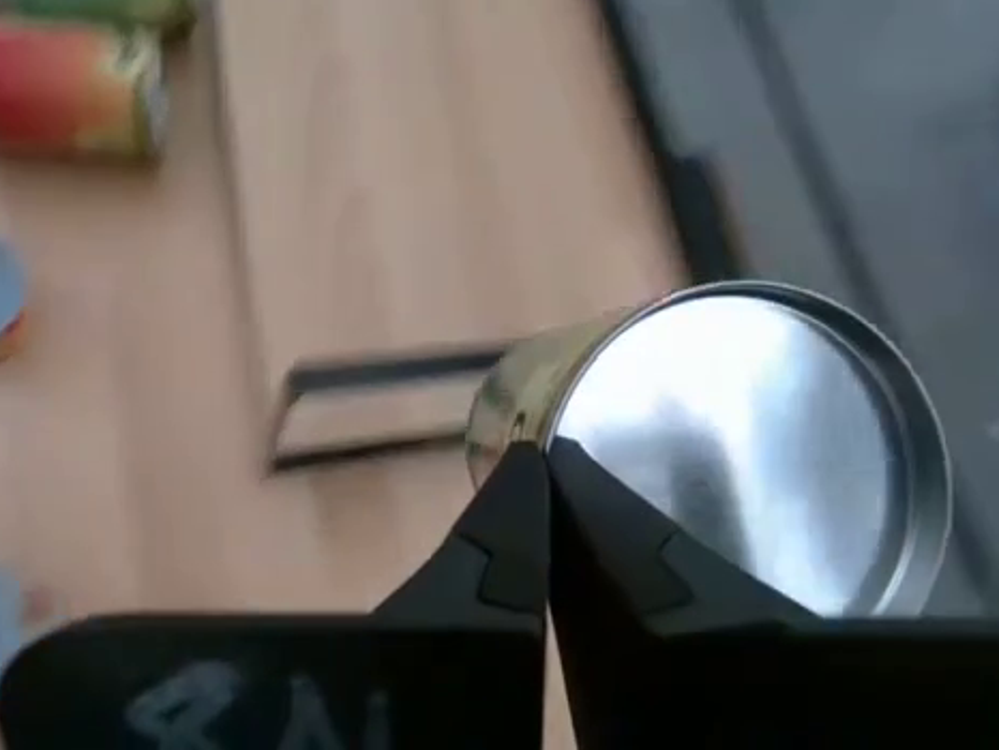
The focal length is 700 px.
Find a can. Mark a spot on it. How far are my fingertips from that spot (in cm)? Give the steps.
Where the fingertips would meet: pixel (530, 487), depth ≈ 10.9 cm
Can: pixel (52, 80), depth ≈ 35.1 cm
Ahead = object depth − fingertip depth = 35.1 − 10.9 = 24.2 cm
Right of the fingertips ≈ -21.8 cm
Down from the fingertips ≈ -16.4 cm
Total distance = √(ahead² + right² + down²) = √(24.2² + (-21.8)² + (-16.4)²) = 36.5 cm
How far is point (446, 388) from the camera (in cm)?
38.5
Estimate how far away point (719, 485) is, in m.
0.11
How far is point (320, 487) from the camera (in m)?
0.39
